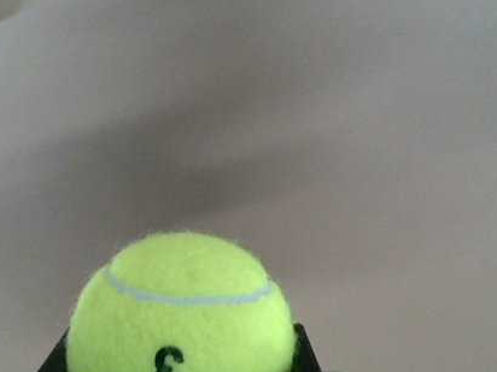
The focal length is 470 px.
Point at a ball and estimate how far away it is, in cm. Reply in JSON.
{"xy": [180, 337], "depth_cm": 11.4}
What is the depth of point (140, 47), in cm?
27.3
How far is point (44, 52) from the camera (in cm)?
27.9
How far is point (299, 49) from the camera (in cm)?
26.6
